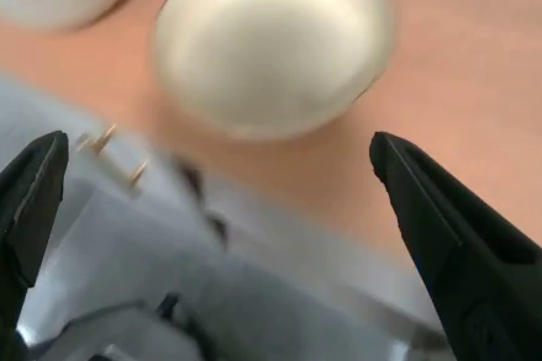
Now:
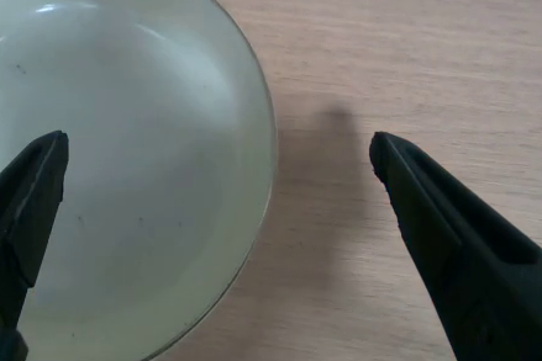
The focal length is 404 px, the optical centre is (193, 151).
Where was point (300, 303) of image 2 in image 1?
[369, 180]
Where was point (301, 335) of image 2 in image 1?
[364, 199]
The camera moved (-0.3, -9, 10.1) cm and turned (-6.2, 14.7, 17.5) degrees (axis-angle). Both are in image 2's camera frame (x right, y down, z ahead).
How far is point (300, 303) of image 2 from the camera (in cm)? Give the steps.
In image 1: (369, 180)
Lens distortion: small
Without the rotation = (369, 180) rotated by (6.2, -14.7, -17.5) degrees = (252, 101)
Parallax in y = 101 - 303 = -202 px
Pixels from centre = 101 - 151 = -50 px
Depth = (focal length * move down - pixels from centre * move ahead) / parallax = (404 * (-9) - (-50) * 10.1) / (-202) = (-3636 - (-505)) / (-202) = -3131 / (-202) = 15.5 cm
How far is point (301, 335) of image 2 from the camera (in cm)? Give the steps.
In image 1: (364, 199)
Lens distortion: small
Without the rotation = (364, 199) rotated by (6.2, -14.7, -17.5) degrees = (252, 119)
Parallax in y = 119 - 335 = -216 px
Pixels from centre = 119 - 151 = -32 px
Depth = (focal length * move down - pixels from centre * move ahead) / parallax = (404 * (-9) - (-32) * 10.1) / (-216) = (-3636 - (-323.2)) / (-216) = -3312.8 / (-216) = 15.3 cm
